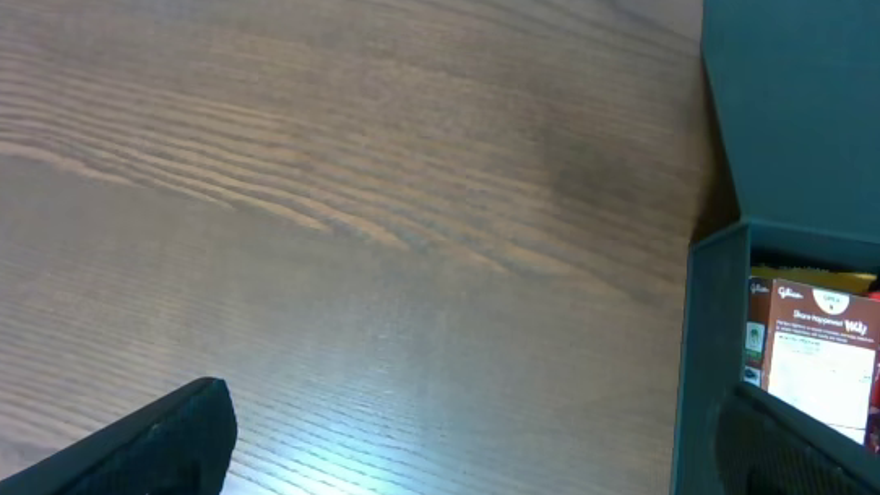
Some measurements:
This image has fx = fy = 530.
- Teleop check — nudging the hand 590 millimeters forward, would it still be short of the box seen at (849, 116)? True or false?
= false
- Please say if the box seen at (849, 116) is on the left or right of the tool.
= right
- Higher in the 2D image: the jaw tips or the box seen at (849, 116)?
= the box seen at (849, 116)
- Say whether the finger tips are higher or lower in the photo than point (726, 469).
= higher
